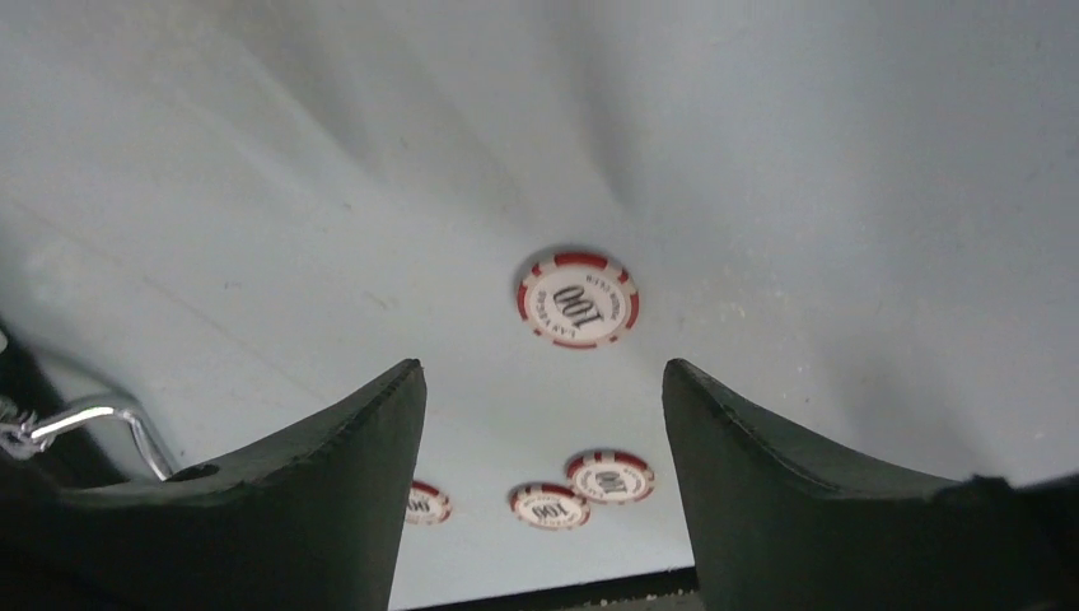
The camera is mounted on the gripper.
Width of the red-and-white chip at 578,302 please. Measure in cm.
4
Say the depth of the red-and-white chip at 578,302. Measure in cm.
18
